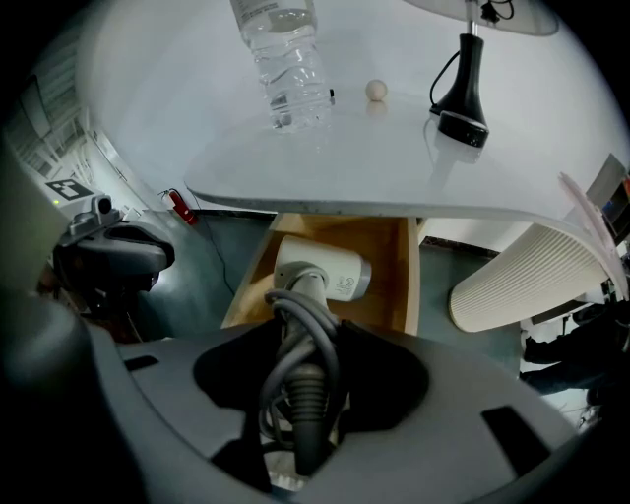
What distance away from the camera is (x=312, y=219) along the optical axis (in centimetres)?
30.0

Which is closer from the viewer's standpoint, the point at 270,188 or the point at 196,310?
the point at 270,188

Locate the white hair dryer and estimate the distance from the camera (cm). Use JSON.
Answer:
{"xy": [324, 271], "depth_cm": 14.3}

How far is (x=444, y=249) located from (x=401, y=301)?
96.8cm

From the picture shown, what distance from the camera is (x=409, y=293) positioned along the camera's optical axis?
145mm

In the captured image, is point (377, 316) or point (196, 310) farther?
point (196, 310)

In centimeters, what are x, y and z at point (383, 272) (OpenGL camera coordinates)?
(12.6, -4.1, -25.6)

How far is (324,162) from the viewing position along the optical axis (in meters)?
0.077

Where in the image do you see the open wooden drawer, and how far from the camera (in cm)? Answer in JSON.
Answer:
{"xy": [413, 277], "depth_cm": 15.3}

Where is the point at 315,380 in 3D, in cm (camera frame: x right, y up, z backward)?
(0.0, -7.8, -7.2)

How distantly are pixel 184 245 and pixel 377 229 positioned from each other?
5.190 feet

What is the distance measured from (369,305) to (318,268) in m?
0.150

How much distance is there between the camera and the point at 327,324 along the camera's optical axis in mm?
90

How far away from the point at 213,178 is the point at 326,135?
0.328 feet

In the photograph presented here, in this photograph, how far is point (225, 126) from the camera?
52.7 centimetres

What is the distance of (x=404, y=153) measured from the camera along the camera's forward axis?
0.239ft

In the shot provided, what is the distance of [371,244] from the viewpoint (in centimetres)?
28.8

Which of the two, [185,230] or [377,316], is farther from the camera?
[185,230]

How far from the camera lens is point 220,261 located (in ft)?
3.191
